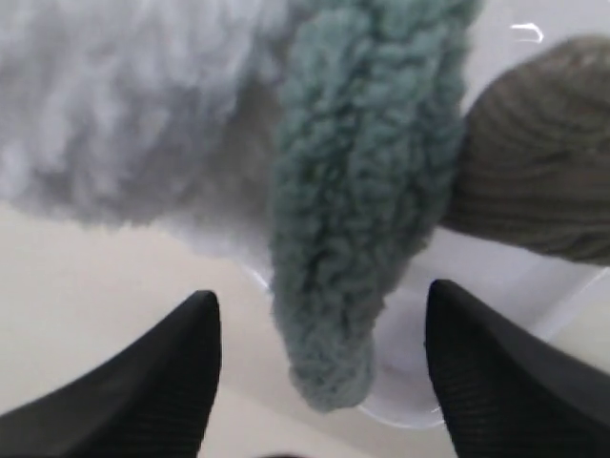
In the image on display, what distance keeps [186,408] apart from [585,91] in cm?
8.8

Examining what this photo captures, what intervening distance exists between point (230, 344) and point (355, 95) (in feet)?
0.604

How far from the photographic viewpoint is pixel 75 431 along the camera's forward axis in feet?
0.189

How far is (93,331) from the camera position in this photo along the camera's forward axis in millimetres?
259

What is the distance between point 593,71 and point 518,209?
0.028 meters

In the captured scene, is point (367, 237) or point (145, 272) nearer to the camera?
point (367, 237)

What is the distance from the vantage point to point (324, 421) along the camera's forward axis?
0.210 metres

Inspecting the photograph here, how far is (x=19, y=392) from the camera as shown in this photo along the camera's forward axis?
279mm

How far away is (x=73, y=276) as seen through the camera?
0.266 meters

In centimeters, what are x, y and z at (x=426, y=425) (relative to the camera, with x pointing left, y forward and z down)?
(-5.0, 19.4, 8.8)

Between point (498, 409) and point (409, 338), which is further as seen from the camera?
point (409, 338)

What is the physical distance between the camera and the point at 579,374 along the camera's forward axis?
0.239 feet

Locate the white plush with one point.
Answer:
(115, 114)

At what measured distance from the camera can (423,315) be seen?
196 millimetres

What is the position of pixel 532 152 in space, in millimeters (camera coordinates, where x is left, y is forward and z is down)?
(-35, 73, -9)

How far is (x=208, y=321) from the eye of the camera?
0.354 ft

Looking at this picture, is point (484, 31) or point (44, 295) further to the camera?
point (44, 295)

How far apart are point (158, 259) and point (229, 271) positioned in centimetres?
4.2
